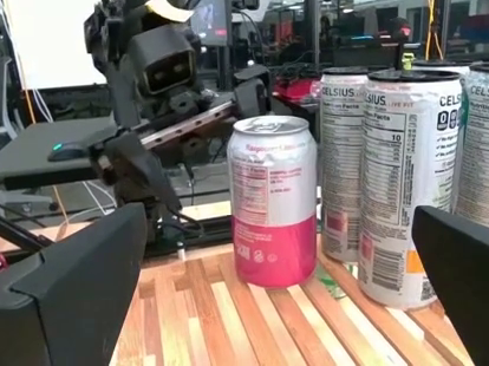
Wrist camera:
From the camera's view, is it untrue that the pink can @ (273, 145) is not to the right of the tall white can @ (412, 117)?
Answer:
No.
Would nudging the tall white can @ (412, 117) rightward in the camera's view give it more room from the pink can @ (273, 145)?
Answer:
Yes.
